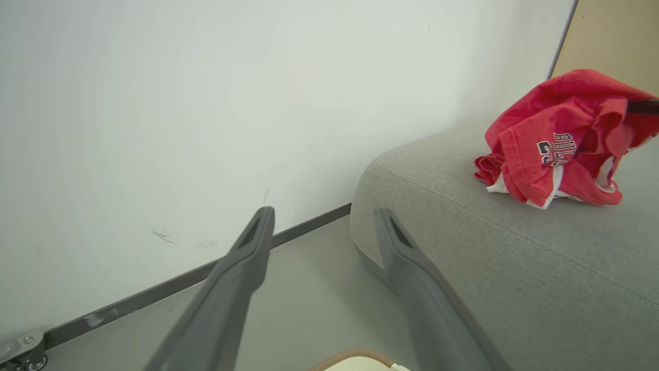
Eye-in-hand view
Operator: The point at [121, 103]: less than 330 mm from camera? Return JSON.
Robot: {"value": false}
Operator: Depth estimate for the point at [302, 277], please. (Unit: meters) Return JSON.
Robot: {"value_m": 0.689}
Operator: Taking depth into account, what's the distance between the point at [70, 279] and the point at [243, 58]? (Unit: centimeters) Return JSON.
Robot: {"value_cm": 58.9}
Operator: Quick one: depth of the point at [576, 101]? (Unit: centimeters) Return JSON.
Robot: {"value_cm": 32.2}
